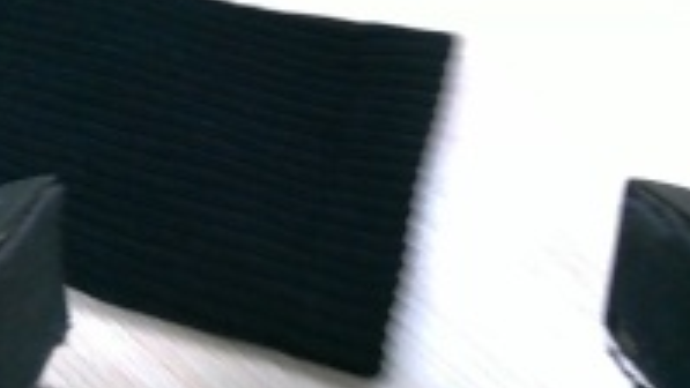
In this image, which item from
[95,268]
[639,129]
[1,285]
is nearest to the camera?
[1,285]

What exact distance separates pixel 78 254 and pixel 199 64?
4.9cm

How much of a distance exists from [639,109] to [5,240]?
13.8 centimetres

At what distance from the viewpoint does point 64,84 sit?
15.9 cm

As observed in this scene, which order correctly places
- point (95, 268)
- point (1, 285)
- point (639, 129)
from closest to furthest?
point (1, 285) < point (95, 268) < point (639, 129)

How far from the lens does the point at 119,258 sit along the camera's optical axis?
0.15 m

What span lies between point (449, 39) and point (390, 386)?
0.08 metres

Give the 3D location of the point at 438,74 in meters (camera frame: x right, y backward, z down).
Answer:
(0.020, -0.168, -0.026)

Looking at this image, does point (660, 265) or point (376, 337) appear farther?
point (376, 337)

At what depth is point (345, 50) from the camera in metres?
0.17

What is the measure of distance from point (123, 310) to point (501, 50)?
0.325ft

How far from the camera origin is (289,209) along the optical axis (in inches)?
6.02

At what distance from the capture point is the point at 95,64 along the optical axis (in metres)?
0.16

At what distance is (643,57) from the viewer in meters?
0.17

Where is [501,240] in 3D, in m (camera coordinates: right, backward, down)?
(0.031, -0.155, 0.009)

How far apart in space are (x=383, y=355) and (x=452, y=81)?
0.203ft

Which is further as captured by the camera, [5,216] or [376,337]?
[376,337]

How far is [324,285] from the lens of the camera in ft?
0.48

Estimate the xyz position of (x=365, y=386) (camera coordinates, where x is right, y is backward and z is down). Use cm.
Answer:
(0.3, -14.2, 3.6)

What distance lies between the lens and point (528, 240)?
0.510ft

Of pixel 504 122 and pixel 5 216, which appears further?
pixel 504 122

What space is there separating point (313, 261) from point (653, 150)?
7.6cm

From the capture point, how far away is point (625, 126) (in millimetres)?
167
